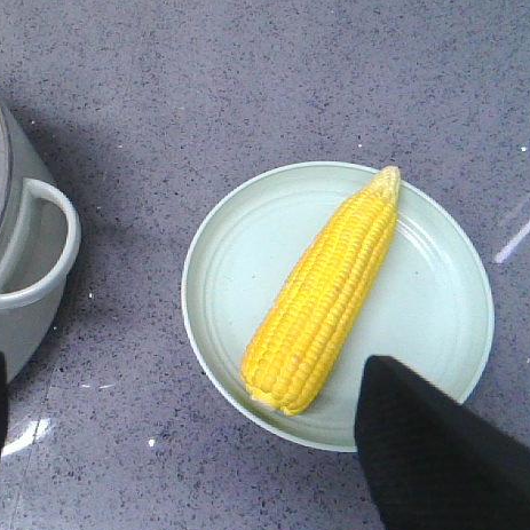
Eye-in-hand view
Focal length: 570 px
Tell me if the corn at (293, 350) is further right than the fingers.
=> yep
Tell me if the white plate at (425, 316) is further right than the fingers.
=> yep
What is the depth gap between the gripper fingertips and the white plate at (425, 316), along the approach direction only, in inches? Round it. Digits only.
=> 9
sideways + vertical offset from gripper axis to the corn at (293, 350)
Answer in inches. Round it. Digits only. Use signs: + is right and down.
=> 3, 4
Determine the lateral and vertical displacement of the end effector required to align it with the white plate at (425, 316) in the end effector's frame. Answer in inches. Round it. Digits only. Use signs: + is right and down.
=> 6, 4
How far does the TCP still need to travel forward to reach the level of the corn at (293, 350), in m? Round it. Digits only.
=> 0.19
